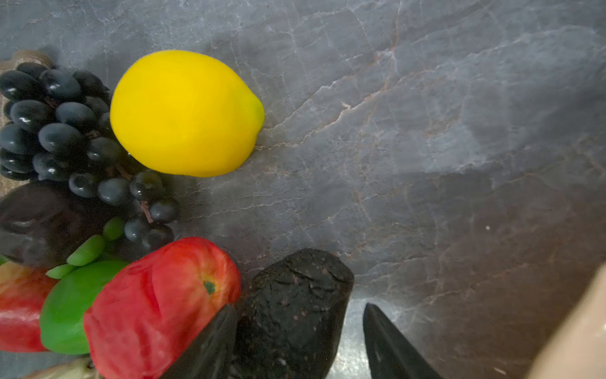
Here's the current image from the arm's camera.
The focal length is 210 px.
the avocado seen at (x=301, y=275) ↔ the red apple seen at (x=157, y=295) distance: 67 mm
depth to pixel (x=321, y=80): 145 mm
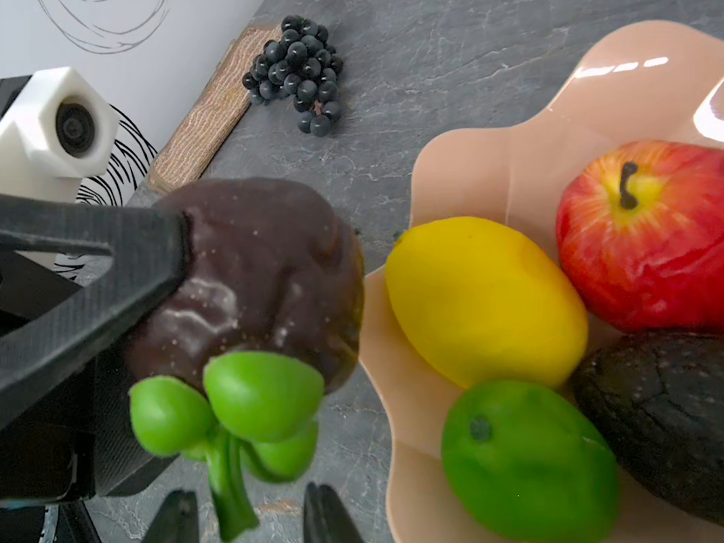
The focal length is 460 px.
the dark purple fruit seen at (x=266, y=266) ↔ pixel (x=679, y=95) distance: 233 mm
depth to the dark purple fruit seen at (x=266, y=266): 88 mm
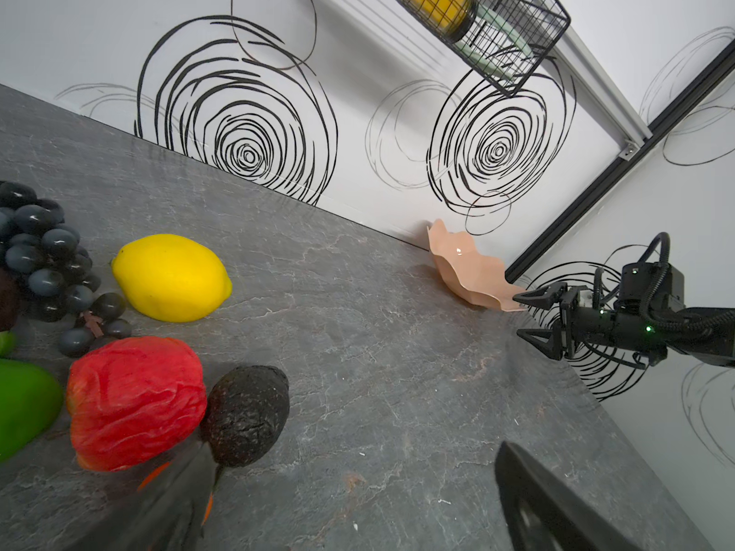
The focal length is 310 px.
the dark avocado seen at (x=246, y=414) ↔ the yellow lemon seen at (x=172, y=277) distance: 122 mm
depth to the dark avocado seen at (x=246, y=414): 192 mm
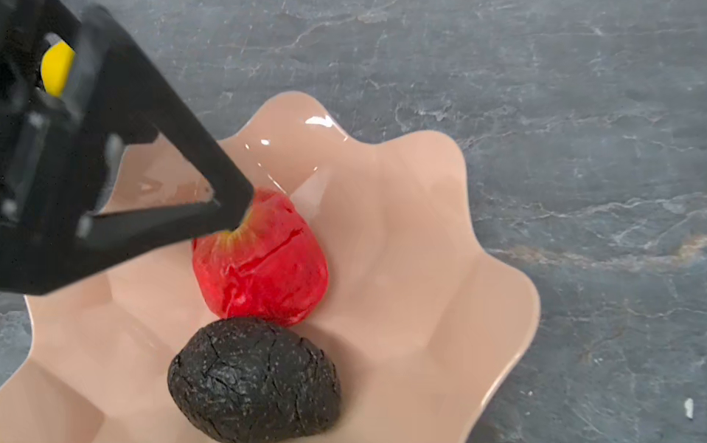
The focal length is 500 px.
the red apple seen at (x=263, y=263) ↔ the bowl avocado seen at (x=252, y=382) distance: 54 mm
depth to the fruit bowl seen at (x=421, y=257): 270 mm
